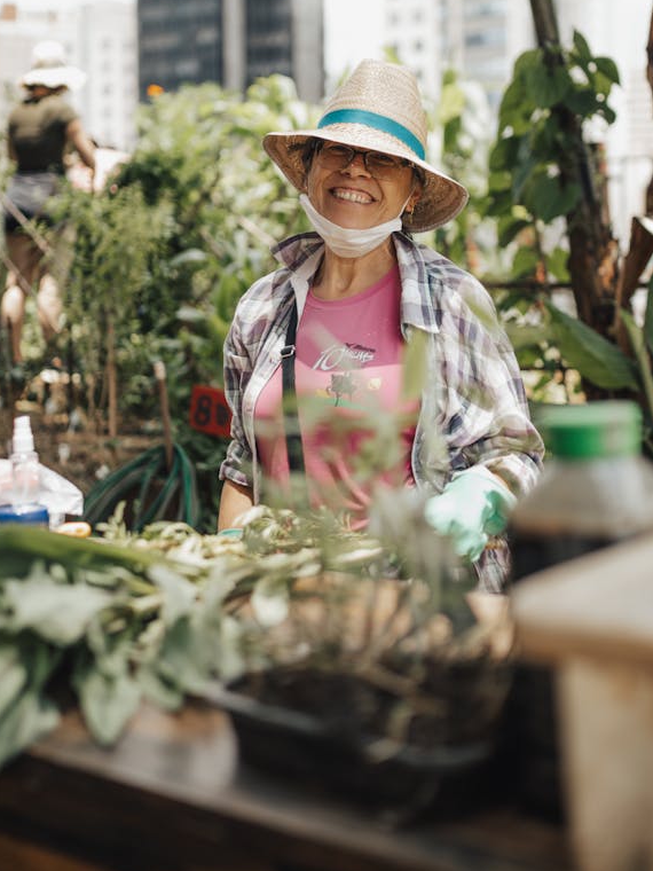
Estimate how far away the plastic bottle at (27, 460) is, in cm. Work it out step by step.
Edge pixels: (26, 415), (25, 506)
Physical span: about 14.0 cm
Span in the image = sqrt((26 - 25)^2 + (506 - 415)^2) = 91 px
Focal length: about 1110 px
Depth = focal length * physical span / span in the image = 1110 * 14.0 / 91 = 170.8 cm
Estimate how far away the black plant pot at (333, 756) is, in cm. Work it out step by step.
Edge pixels: (210, 702), (491, 759)
Physical span: about 19.2 cm
Span in the image = sqrt((491 - 210)^2 + (759 - 702)^2) = 287 px
Depth = focal length * physical span / span in the image = 1110 * 19.2 / 287 = 74.3 cm
